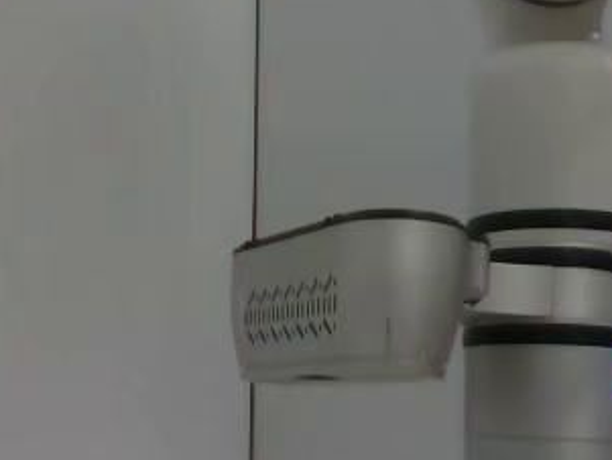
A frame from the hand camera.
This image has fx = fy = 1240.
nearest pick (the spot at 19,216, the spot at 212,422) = The spot at 19,216.
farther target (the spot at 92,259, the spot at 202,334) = The spot at 202,334.
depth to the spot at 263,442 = 97.6 cm.
